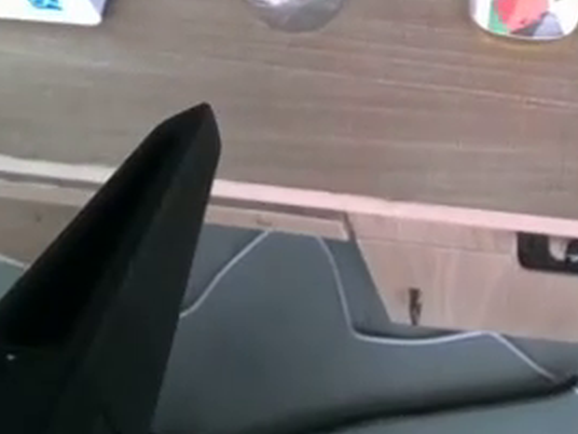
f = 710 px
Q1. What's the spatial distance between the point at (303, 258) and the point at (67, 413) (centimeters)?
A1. roughly 97.5 centimeters

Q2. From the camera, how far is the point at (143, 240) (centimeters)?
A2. roughly 10.1 centimeters

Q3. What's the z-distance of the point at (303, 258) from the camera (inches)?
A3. roughly 41.5 inches

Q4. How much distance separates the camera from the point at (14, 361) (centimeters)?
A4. roughly 8.5 centimeters

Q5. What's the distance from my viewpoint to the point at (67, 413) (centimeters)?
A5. roughly 8.2 centimeters

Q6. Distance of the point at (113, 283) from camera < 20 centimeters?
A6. yes

